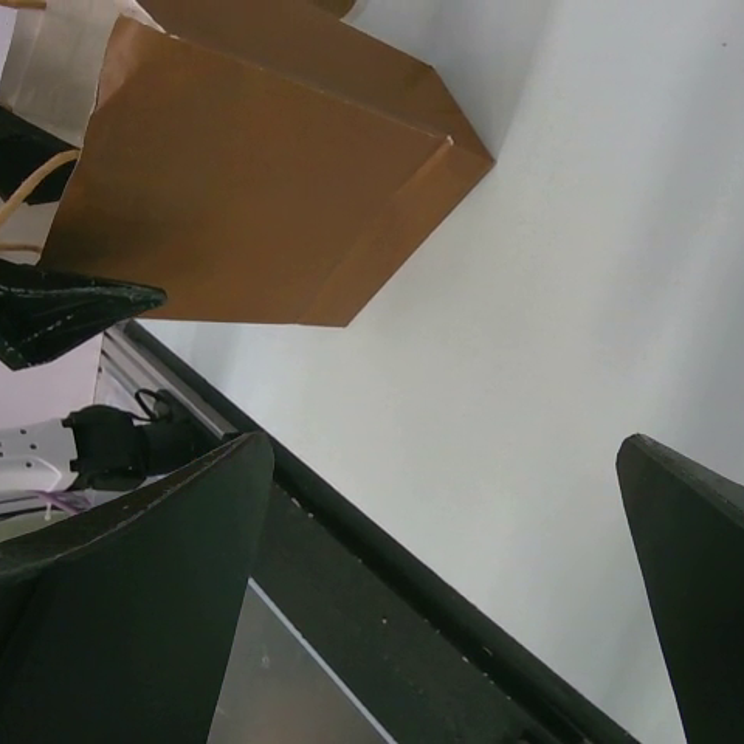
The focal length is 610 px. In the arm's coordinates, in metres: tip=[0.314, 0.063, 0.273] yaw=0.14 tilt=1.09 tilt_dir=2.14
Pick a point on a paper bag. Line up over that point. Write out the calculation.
Paper bag: at (275, 155)
Going straight down, the gripper lands at: (729, 418)
Gap right in the image ≈ -0.198 m
Gap up in the image ≈ 0.154 m
Image right, in the arm's axes = (cos(yaw), sin(yaw)) = (cos(0.14), sin(0.14)) = (0.990, 0.140)
Image up, in the arm's axes = (-sin(yaw), cos(yaw)) = (-0.140, 0.990)
Move = gap right · image right + gap up · image up = -0.198 · (0.990, 0.140) + 0.154 · (-0.140, 0.990) = (-0.218, 0.125) m
New position = tip + move = (0.314, 0.063) + (-0.218, 0.125) = (0.096, 0.188) m
Length of the move = √((-0.218)² + 0.125²) = 0.251 m
Already lined up (within 0.02 m)? 0.251 ≥ 0.02, so no
